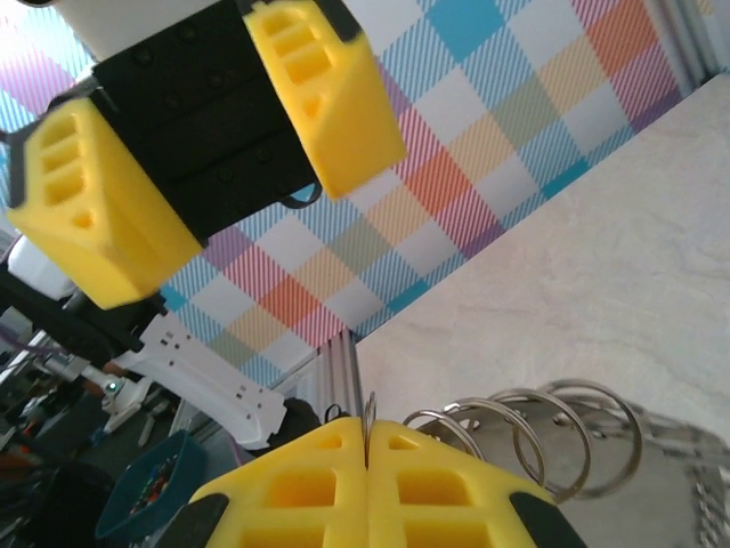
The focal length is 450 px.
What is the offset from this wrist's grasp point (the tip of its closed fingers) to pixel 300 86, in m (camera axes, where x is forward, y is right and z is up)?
(0.011, -0.015, 0.079)

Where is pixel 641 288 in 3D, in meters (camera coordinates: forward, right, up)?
(0.501, 0.318, -0.014)

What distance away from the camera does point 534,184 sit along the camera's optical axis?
0.78 meters

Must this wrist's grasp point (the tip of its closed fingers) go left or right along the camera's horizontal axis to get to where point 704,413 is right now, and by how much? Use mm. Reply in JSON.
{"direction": "right", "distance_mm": 292}

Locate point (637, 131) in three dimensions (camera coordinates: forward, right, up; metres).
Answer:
(0.754, 0.471, 0.244)

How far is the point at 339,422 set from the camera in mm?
88

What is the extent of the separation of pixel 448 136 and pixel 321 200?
0.23 meters

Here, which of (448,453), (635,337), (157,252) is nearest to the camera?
(448,453)

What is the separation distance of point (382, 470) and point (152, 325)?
1.464 feet

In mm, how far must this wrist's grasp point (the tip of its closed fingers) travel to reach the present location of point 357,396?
644

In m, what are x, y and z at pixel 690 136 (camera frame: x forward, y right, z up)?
(0.608, 0.453, 0.190)

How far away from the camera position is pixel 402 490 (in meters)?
0.07

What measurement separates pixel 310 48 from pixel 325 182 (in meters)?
0.04

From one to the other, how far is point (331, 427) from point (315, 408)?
2.357ft

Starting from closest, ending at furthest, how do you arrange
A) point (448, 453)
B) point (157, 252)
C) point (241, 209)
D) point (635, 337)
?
point (448, 453) → point (157, 252) → point (241, 209) → point (635, 337)

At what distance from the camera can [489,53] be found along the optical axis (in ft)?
2.20

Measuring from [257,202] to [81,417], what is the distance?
13.425 feet

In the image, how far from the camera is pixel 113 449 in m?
3.40

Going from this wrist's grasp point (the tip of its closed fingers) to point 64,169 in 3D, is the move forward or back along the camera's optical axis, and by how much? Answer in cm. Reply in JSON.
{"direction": "forward", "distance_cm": 2.1}

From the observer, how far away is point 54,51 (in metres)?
0.62

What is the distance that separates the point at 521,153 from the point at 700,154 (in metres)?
0.25

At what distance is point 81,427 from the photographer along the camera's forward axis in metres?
3.48

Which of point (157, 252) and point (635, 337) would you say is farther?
point (635, 337)

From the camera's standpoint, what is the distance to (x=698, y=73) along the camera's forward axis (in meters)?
0.69

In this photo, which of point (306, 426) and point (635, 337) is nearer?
point (635, 337)

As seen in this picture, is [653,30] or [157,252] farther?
[653,30]

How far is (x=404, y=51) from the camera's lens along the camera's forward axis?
660 millimetres
